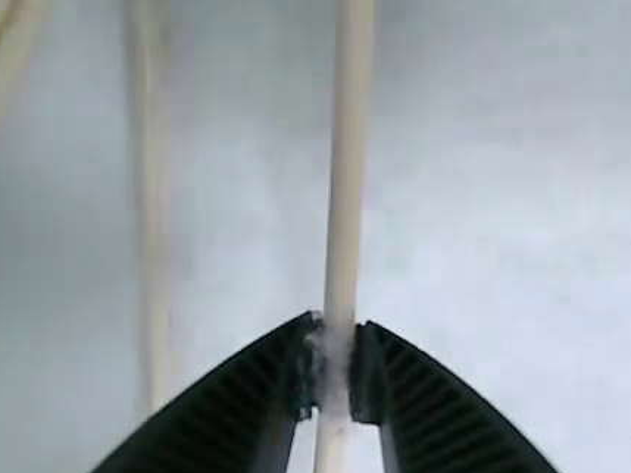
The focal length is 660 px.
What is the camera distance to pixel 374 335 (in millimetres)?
133

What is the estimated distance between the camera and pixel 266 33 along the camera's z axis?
14.5 cm

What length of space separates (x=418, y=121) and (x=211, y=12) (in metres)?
0.050

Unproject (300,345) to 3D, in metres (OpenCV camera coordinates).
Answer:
(-0.003, 0.021, 0.129)

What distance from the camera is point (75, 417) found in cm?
17.3

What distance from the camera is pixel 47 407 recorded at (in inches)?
6.78

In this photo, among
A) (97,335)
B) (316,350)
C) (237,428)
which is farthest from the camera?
(97,335)

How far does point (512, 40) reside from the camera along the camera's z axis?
0.143 metres

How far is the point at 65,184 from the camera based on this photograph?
0.156m

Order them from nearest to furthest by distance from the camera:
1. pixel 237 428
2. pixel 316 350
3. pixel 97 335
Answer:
pixel 237 428, pixel 316 350, pixel 97 335

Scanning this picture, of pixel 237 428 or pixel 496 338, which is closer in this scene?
pixel 237 428

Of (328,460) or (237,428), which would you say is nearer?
(237,428)

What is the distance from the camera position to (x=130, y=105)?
15.1 centimetres

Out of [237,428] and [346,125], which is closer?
[237,428]

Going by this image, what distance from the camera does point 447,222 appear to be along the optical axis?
0.511ft

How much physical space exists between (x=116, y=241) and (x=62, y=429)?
0.053m

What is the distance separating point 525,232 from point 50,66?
0.369ft

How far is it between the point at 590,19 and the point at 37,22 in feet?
0.385

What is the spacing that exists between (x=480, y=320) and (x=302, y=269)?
0.046 meters

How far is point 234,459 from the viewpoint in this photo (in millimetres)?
97

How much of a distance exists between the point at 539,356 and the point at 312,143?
7.9cm

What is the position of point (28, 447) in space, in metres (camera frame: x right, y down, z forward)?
(-0.073, 0.054, 0.176)

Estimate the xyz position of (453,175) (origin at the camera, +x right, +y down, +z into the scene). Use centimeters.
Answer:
(3.2, -1.4, 15.2)
